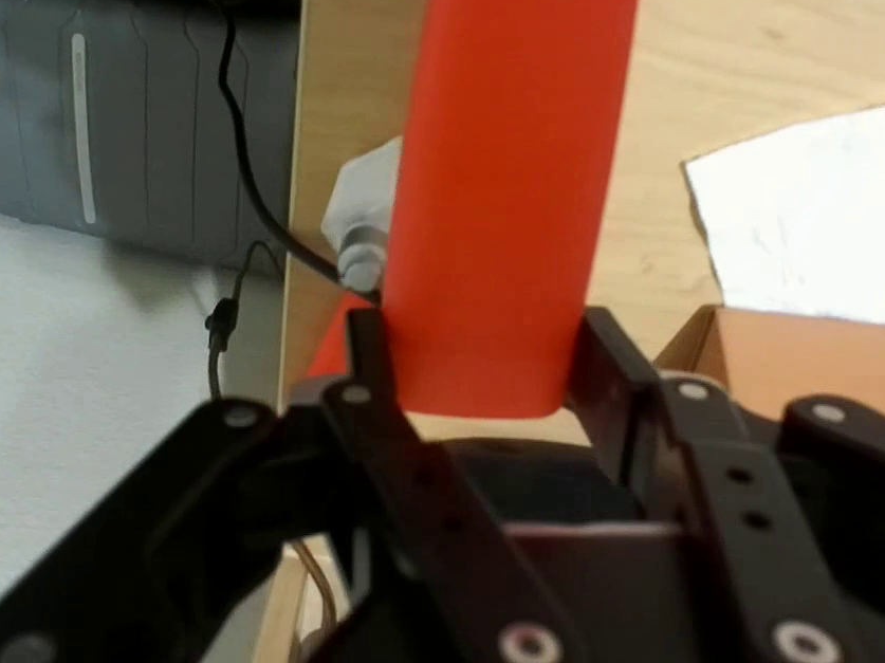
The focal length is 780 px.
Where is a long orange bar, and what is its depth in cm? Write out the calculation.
Position in the image: (510, 155)
Endpoints: (404, 138), (610, 170)
Apparent size = √((610 - 404)² + (170 - 138)²) = 208 px
Real size ≈ 4.1 cm
Depth = focal length · real size / apparent size = 780 · 4.1 / 208 = 15.4 cm
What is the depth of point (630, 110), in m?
0.282
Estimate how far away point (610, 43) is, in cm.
14.7
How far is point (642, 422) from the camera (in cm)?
13.3
